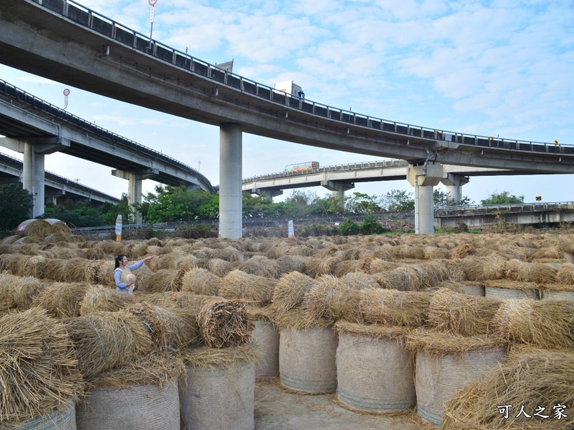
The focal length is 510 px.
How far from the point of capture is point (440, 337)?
6.52 m

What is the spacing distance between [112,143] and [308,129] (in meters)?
28.8

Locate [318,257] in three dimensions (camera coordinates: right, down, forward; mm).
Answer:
(926, 1238, 14774)

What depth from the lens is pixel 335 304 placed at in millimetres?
7632

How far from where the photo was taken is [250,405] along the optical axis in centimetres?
629

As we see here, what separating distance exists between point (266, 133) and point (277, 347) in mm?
32232

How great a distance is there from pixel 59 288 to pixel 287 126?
3292cm

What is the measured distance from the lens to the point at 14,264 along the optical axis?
43.6ft

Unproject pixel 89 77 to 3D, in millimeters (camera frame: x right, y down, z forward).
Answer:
(-10524, -7311, 26831)

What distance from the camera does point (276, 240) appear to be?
967 inches

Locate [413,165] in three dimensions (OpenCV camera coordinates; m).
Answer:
(13.68, -5.33, 54.78)

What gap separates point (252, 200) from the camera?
2848 inches

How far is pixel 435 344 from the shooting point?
6.33 meters

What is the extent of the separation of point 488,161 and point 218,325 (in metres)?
55.8

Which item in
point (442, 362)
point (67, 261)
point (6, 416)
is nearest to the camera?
point (6, 416)

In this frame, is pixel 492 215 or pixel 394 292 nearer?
pixel 394 292

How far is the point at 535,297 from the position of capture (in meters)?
11.1

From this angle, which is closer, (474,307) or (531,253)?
(474,307)

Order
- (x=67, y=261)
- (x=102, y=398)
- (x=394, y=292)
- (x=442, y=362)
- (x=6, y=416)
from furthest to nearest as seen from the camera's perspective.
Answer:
(x=67, y=261), (x=394, y=292), (x=442, y=362), (x=102, y=398), (x=6, y=416)

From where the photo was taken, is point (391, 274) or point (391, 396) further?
point (391, 274)

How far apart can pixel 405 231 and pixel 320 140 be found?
2379 centimetres

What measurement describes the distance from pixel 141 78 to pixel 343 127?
19736mm

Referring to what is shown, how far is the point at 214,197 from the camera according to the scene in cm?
6208
